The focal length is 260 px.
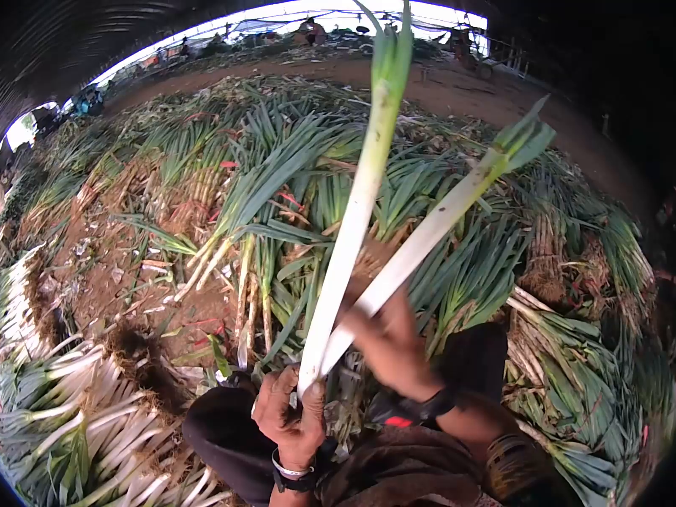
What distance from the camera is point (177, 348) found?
879mm

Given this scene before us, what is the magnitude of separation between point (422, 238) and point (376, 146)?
3.49 inches

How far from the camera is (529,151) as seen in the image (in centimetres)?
24.7

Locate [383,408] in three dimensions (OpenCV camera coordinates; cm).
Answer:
(4.9, 16.5, 23.8)

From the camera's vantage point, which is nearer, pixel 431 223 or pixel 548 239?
pixel 431 223

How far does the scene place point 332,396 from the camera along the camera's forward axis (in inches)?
26.45

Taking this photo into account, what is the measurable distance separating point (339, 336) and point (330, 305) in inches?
1.51

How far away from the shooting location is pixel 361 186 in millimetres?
181

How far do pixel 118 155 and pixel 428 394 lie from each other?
334.2 centimetres

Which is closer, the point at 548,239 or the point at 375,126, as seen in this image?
the point at 375,126

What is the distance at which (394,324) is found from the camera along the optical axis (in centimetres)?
21.0

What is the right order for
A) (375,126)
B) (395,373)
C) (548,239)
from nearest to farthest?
1. (375,126)
2. (395,373)
3. (548,239)

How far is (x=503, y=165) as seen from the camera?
226 millimetres

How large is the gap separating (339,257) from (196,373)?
94.5 cm

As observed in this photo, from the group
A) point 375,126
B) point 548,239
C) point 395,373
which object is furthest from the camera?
point 548,239

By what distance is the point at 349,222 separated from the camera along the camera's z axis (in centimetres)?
18.7

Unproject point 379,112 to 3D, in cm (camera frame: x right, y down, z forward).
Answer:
(3.3, -10.7, 17.7)

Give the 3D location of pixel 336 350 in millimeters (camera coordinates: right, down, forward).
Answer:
(-1, 88, 225)

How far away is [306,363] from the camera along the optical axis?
21.5 cm

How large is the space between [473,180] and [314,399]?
0.255 metres

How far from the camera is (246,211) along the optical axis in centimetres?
88.4

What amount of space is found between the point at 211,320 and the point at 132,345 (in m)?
0.436
